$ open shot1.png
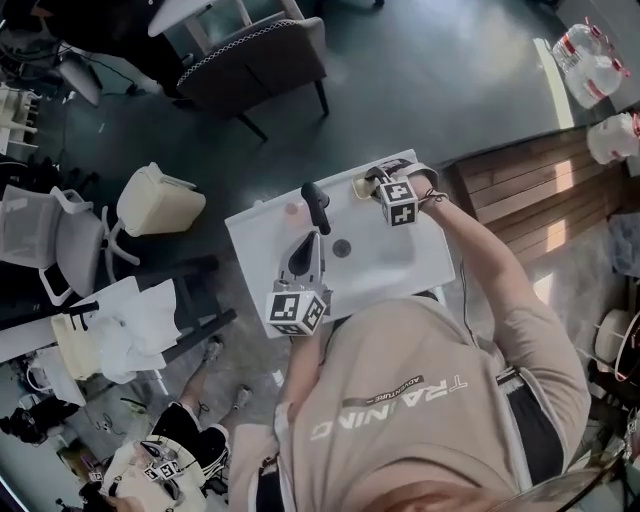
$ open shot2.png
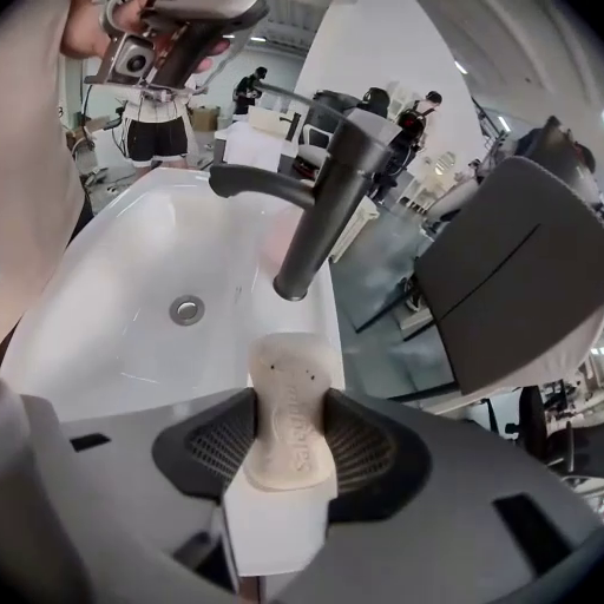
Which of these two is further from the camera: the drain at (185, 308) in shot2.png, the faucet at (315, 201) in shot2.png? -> drain
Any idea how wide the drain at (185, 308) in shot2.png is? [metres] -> 0.06
